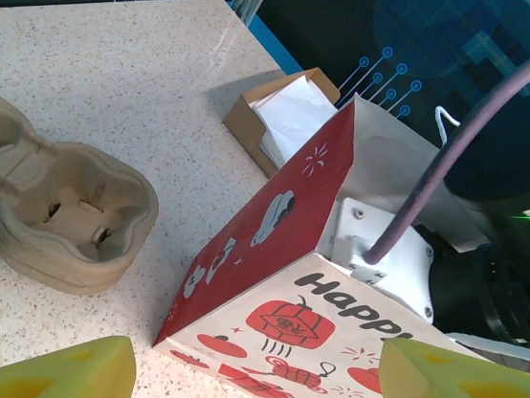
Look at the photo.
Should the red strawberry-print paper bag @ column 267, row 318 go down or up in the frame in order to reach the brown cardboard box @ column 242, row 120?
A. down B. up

B

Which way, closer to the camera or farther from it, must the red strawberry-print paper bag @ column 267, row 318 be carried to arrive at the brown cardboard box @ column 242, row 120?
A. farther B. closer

A

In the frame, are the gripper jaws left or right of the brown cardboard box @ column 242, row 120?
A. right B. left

A

